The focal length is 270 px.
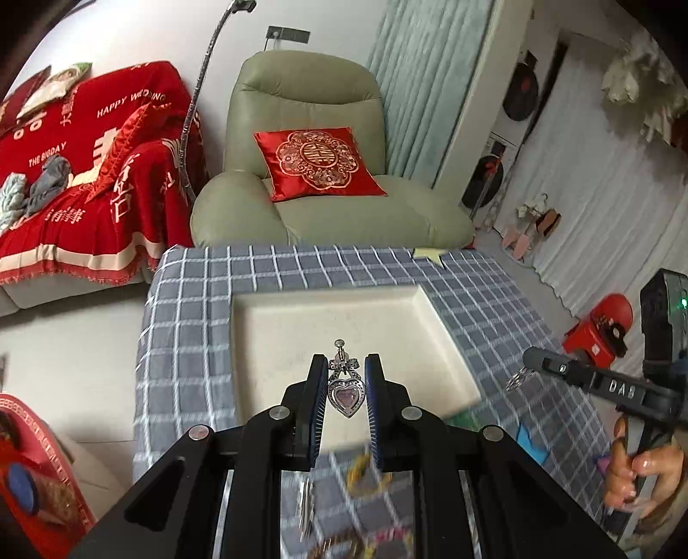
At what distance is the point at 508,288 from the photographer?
55.6 cm

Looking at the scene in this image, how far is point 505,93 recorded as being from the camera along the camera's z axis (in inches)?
35.57

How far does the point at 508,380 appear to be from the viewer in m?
0.359

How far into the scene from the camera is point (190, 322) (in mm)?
305

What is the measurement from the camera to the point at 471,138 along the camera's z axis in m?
1.079

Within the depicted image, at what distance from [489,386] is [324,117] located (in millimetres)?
1181

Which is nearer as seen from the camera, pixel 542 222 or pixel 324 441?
pixel 324 441

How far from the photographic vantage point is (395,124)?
118.2cm

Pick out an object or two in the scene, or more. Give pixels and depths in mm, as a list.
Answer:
- pale star-shaped scrap (428, 256): 557 mm
- heart earring (346, 394): 123 mm
- red cushion (318, 161): 855 mm
- white tray (267, 327): 332 mm
- checked counter (185, 310): 315 mm
- green armchair (301, 99): 939 mm

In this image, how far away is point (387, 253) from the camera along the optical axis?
52.7 centimetres

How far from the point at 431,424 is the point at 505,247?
248.5 centimetres

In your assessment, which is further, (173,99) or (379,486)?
(173,99)

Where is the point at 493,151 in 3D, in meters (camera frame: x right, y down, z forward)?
(1.086, -1.059, 1.539)

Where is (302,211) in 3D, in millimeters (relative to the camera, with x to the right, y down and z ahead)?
(-135, -250, 767)

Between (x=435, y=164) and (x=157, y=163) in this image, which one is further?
(x=435, y=164)

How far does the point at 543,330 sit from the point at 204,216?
33.80 inches

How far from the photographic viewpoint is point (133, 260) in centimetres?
63.1

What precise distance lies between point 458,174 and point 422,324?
1191 mm
